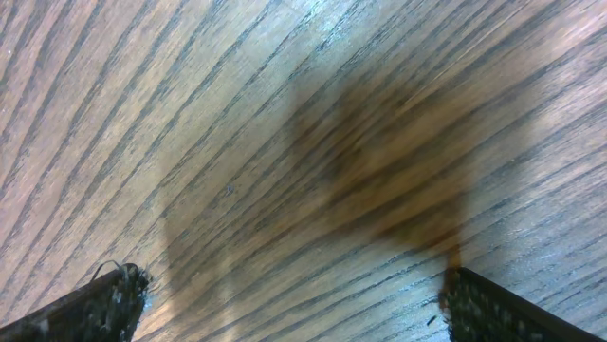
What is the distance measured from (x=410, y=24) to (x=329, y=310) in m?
0.096

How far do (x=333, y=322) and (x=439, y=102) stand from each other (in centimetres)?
8.3

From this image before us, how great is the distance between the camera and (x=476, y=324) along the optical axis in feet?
0.273

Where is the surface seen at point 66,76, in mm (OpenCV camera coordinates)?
(-81, -32, 106)

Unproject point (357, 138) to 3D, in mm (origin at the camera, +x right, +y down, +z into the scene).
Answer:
(17, -10, 93)

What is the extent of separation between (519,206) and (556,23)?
0.049 metres

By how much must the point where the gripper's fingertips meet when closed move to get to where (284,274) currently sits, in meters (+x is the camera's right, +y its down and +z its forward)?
(-0.006, 0.002, 0.015)

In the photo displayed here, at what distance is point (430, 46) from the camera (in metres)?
0.083

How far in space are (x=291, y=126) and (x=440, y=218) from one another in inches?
2.12

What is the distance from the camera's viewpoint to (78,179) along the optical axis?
11.6 cm

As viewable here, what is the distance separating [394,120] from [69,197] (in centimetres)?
12.4

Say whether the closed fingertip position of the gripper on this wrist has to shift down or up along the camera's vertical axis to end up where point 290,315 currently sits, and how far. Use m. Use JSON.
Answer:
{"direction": "down", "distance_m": 0.019}

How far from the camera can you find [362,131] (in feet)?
0.303

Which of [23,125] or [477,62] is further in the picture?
[23,125]

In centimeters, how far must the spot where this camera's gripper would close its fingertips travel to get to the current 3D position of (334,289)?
1.9

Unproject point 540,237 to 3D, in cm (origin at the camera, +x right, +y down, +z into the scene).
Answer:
(7.1, 2.0, 9.0)

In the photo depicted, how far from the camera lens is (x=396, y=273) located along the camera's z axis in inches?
4.02

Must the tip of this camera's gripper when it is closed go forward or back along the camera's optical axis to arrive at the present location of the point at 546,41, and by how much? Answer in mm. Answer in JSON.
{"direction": "back", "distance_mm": 17}

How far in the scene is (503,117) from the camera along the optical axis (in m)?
0.084

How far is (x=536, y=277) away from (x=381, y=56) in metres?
0.082

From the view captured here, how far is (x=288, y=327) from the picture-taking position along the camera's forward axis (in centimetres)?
11.6

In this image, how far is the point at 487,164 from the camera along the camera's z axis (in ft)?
0.289

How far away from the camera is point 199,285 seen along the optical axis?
11.8 centimetres

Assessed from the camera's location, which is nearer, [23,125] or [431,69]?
[431,69]

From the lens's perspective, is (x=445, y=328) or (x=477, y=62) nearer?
(x=477, y=62)
